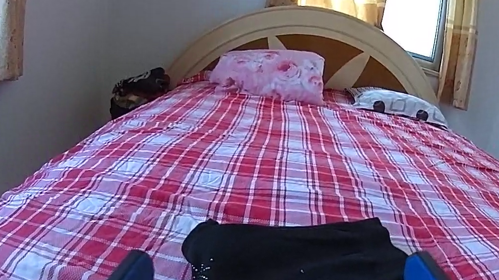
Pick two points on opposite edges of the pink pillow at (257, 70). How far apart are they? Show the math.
True size ≈ 53.7 cm
Edge pixels: (216, 65), (322, 79)
Size in the image = √((322 − 216)² + (79 − 65)²) = 107 px
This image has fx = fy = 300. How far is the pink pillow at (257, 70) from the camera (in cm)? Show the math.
Depth = focal length × true size / size in the image = 300 × 53.7 / 107 = 150.6 cm
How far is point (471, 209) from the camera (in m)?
0.622
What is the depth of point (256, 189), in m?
0.562
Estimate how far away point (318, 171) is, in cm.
66.5
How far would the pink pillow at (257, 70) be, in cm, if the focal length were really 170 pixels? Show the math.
Depth = focal length × true size / size in the image = 170 × 53.7 / 107 = 85.3 cm
